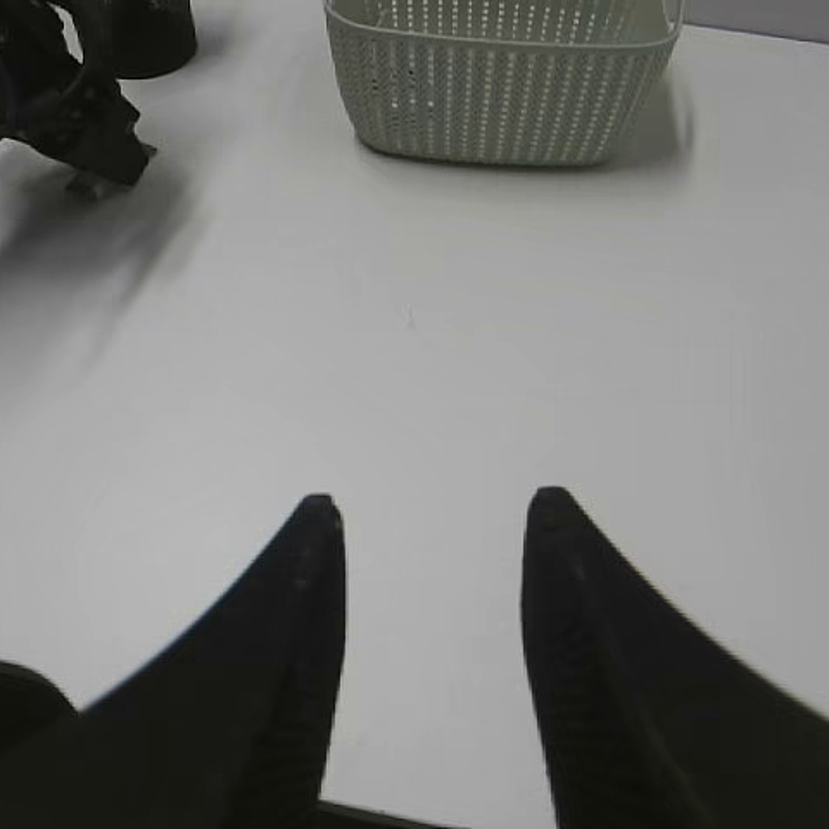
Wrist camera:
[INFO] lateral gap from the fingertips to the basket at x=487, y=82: right: 3.6 cm
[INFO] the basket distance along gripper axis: 40.8 cm
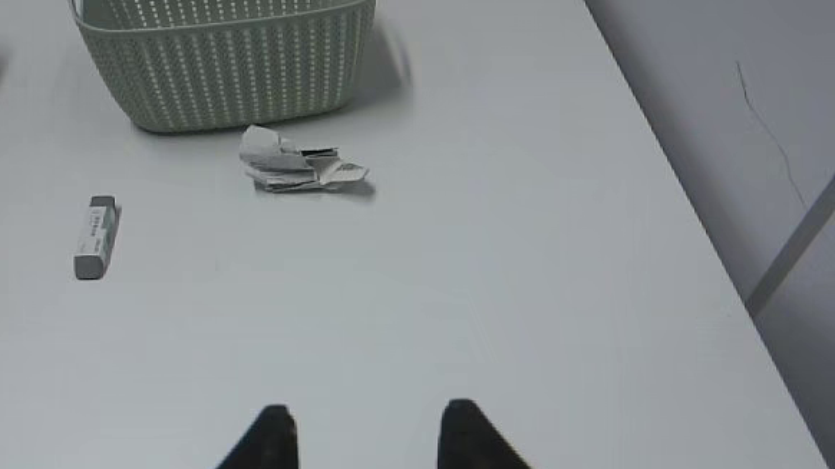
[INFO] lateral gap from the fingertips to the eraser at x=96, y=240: left: 16.7 cm
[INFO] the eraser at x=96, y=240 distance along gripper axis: 33.1 cm
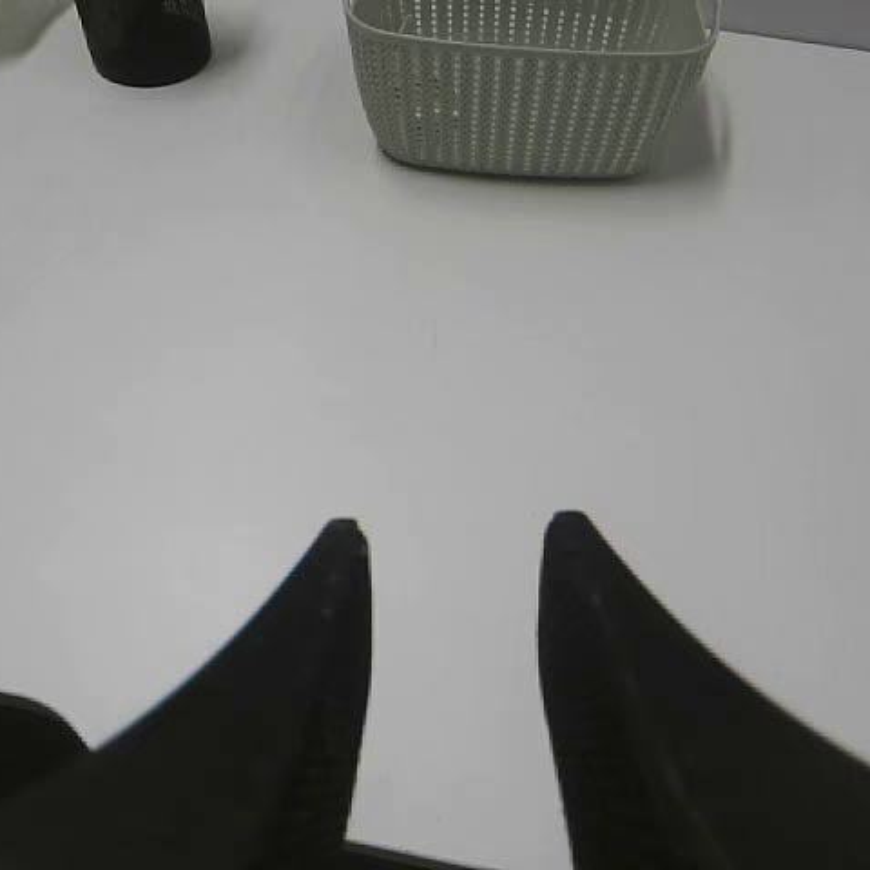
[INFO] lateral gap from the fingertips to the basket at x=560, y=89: right: 6.2 cm
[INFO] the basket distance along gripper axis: 40.8 cm
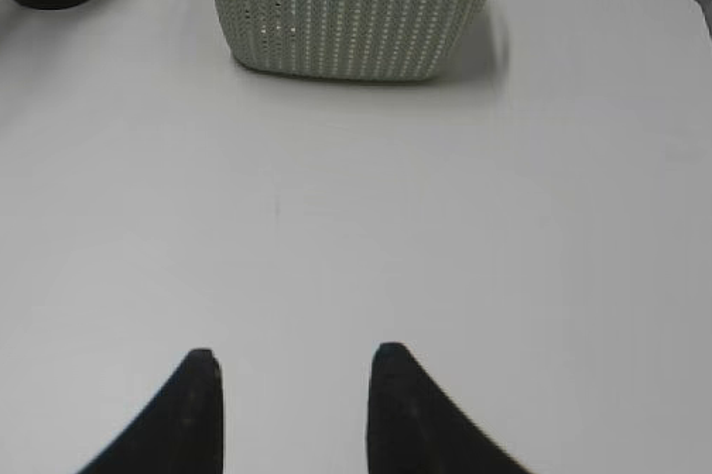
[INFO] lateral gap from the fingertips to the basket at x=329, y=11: right: 2.9 cm
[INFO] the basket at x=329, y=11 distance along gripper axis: 40.9 cm
